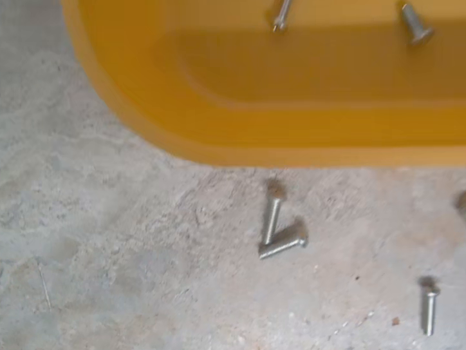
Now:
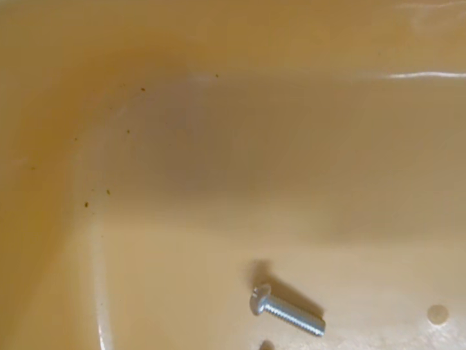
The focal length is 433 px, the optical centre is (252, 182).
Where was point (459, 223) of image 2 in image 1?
out of view
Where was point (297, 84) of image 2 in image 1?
out of view
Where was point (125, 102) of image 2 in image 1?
out of view
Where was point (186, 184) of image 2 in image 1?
out of view
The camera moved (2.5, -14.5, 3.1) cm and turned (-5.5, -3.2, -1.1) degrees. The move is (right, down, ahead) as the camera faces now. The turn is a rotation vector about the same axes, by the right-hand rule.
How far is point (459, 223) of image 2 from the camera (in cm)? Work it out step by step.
Same point in image 1: out of view, so can't triangulate
Depth ≈ 11.8 cm
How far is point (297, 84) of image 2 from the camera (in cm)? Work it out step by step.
Same point in image 1: out of view, so can't triangulate
Depth ≈ 11.4 cm
